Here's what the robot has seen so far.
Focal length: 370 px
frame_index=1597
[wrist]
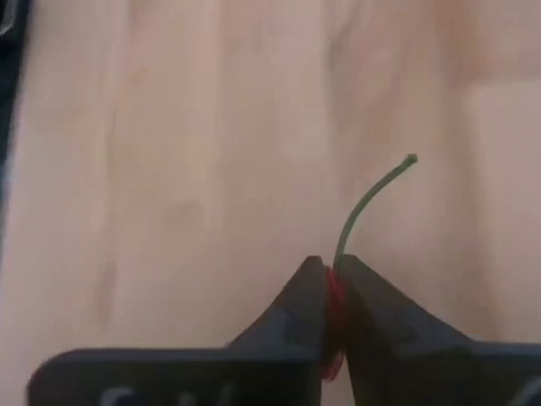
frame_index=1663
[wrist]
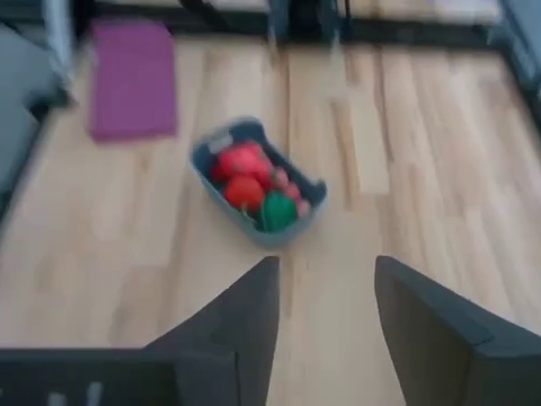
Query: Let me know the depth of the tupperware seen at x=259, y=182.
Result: The depth is 0.434m.
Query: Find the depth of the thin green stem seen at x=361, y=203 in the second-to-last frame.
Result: 0.137m.
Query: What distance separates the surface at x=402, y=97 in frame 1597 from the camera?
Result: 0.140m.
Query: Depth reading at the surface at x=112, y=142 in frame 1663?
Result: Maybe 0.521m.
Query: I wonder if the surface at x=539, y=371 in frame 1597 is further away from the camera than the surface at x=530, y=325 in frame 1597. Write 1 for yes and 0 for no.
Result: 0
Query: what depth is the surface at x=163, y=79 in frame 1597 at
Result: The surface at x=163, y=79 in frame 1597 sits about 0.171m away.
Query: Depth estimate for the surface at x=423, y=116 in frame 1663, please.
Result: I'd say 0.553m.
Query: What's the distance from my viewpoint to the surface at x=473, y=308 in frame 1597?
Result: The depth is 0.121m.
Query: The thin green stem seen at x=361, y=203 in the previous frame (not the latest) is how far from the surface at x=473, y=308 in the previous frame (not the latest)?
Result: About 0.054m apart.
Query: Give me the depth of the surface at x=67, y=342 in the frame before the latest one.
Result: About 0.158m from the camera.
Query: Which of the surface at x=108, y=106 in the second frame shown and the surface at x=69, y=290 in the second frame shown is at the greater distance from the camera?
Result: The surface at x=108, y=106 in the second frame shown is the more distant one.
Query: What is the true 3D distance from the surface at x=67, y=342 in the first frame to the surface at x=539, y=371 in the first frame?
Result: Best guess: 0.172m.
